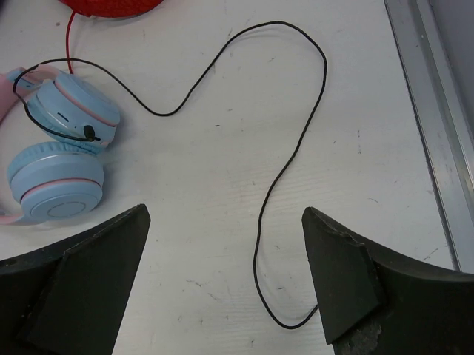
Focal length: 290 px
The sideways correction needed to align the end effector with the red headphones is 13 centimetres left.
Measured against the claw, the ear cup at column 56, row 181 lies left.
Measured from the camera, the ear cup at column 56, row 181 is 25 centimetres away.
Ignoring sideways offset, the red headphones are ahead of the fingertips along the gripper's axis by 29 centimetres.
